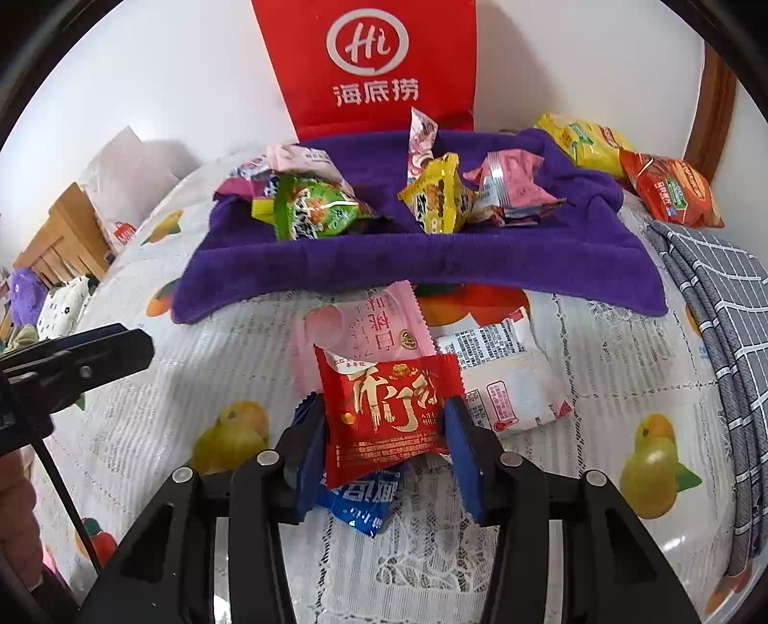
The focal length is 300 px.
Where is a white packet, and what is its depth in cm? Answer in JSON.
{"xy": [509, 379], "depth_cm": 13.9}
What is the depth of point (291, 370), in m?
0.165
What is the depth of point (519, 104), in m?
0.321
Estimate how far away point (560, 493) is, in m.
0.063
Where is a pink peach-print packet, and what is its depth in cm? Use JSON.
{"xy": [365, 327], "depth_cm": 15.2}
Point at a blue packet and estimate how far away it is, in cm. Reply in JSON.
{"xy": [365, 504], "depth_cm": 10.9}
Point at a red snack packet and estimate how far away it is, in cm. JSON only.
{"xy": [384, 418], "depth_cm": 11.0}
